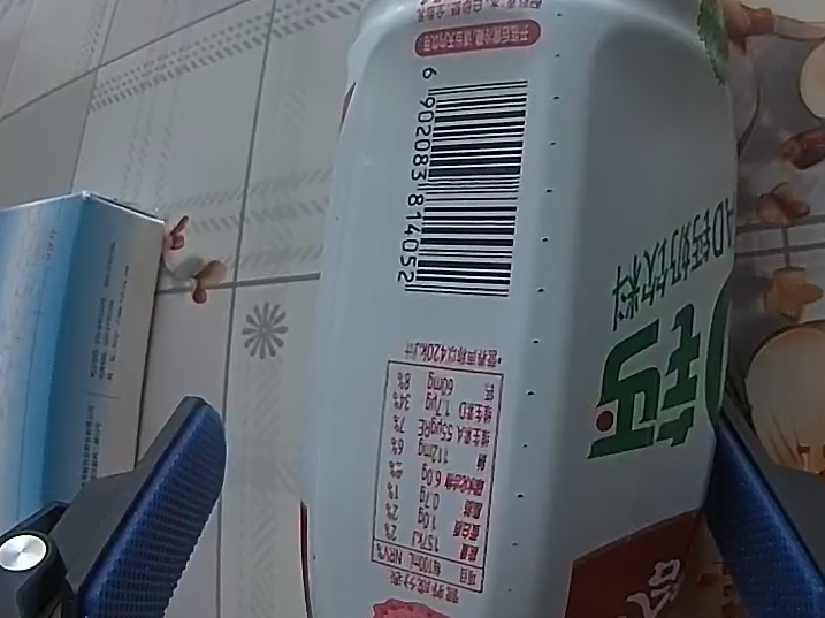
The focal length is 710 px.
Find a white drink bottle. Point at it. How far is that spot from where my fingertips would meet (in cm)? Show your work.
Where the fingertips would meet: pixel (458, 430), depth ≈ 12.9 cm
White drink bottle: pixel (533, 276), depth ≈ 8.0 cm
Forward = object depth - fingertip depth = 8.0 - 12.9 = -4.9 cm
Right of the fingertips ≈ 0.8 cm
Down from the fingertips ≈ -3.2 cm
Total distance = sqrt(forward^2 + right^2 + down^2) = sqrt((-4.9)^2 + 0.8^2 + (-3.2)^2) = 5.9 cm
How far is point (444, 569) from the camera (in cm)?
7.8
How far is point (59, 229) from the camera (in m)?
0.18
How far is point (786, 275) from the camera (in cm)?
11.9
